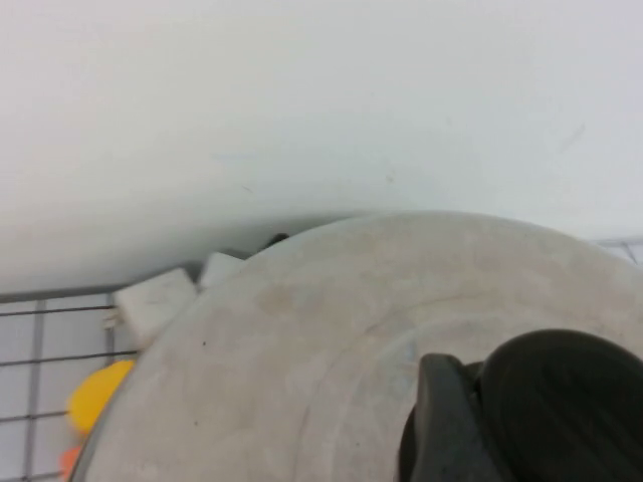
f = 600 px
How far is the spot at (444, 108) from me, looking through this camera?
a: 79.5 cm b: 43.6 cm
b
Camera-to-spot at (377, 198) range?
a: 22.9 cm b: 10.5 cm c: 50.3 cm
c
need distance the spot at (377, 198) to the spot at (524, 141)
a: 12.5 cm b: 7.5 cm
a
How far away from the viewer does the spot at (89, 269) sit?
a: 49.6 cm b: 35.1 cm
a
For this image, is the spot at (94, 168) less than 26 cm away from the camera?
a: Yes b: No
b
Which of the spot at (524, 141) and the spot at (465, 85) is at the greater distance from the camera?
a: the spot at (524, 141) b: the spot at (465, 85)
a
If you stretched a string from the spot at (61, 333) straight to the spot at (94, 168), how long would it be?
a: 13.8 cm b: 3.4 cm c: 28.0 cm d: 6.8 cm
a
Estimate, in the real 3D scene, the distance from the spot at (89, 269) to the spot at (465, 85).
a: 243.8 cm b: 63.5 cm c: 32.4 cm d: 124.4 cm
c
